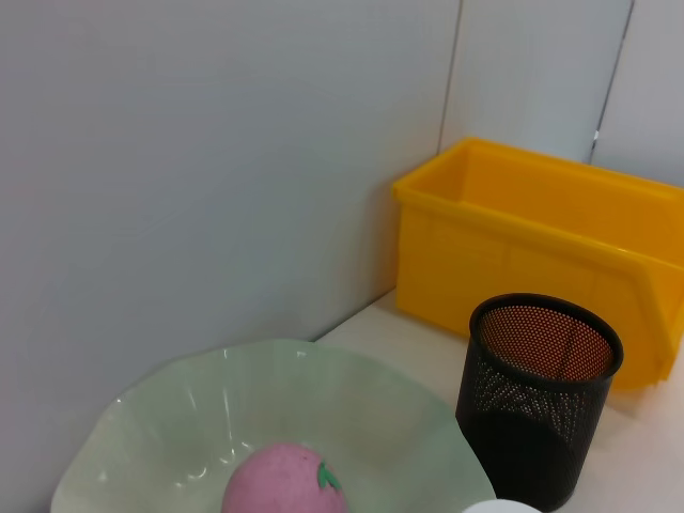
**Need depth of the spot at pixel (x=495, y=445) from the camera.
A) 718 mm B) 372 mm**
B)

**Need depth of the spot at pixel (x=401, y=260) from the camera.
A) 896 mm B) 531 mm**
B)

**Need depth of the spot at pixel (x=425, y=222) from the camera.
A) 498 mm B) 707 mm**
A)

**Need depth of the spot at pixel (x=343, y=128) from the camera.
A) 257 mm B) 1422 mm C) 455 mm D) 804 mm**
C)

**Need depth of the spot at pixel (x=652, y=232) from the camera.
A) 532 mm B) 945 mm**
A)

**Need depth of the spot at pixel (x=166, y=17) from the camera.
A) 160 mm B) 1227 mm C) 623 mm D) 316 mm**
D)

